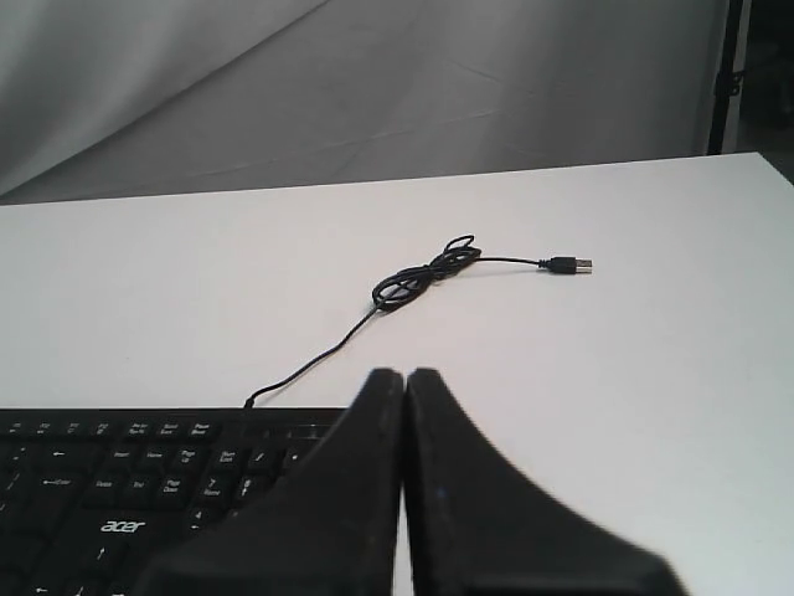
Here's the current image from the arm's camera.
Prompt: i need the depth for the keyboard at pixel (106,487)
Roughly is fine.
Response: Around 327 mm.

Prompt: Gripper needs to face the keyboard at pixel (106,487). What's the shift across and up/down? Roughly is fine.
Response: 153 mm left / 146 mm down.

